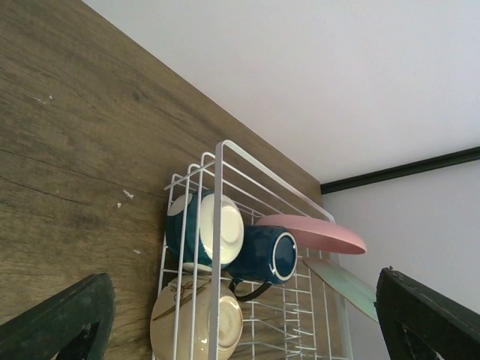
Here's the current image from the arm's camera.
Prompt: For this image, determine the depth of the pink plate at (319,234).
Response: Maybe 444mm.

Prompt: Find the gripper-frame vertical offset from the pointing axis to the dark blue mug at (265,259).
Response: The gripper should go 197mm down.

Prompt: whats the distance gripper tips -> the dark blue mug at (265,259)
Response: About 323mm from the dark blue mug at (265,259).

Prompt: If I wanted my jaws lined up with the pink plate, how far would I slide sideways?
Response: 114mm to the right.

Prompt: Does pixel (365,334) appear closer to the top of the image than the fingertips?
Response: No.

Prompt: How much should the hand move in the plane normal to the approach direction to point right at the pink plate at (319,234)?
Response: Go 114mm to the right and 186mm down.

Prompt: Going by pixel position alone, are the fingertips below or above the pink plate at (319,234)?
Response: The fingertips appear below the pink plate at (319,234) in the picture.

